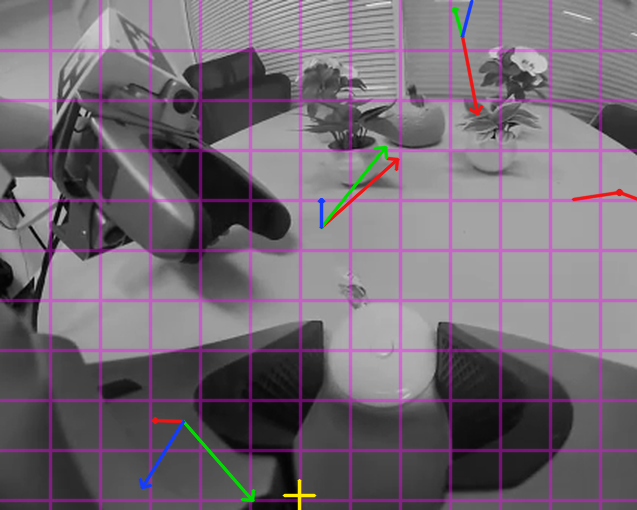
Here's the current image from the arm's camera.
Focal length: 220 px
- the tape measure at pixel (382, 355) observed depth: 10 cm
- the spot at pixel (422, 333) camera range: 10 cm
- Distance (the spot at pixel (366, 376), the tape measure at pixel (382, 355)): 1 cm
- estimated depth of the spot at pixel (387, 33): 52 cm
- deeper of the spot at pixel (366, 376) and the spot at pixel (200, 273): the spot at pixel (200, 273)
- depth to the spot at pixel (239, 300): 16 cm
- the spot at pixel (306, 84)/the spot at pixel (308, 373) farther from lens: the spot at pixel (306, 84)
